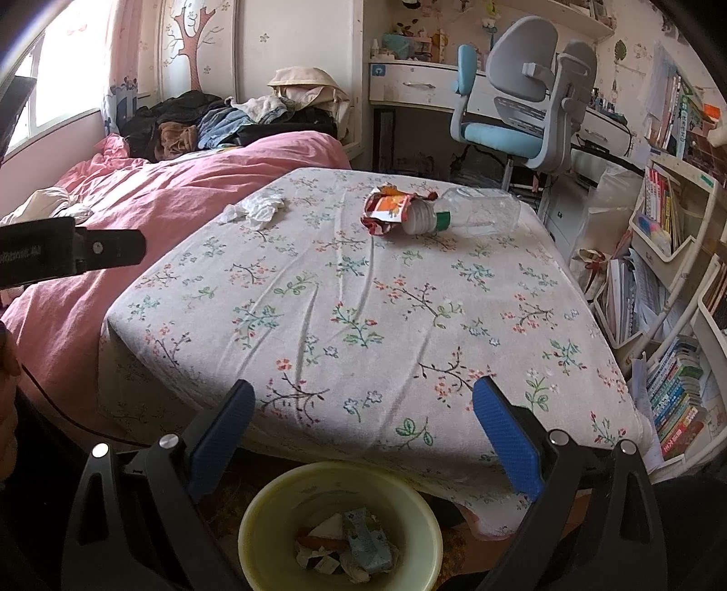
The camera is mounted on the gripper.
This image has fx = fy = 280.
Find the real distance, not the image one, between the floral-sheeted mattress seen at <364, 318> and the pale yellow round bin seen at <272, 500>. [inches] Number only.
9.3
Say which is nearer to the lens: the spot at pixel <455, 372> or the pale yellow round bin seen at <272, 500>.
spot at pixel <455, 372>
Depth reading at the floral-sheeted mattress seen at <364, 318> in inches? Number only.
8.3
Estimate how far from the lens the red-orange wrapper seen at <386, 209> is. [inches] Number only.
12.0
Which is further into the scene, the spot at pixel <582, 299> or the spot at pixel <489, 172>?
spot at pixel <489, 172>
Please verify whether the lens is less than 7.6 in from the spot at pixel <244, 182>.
no
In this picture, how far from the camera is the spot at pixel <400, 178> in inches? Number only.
19.0
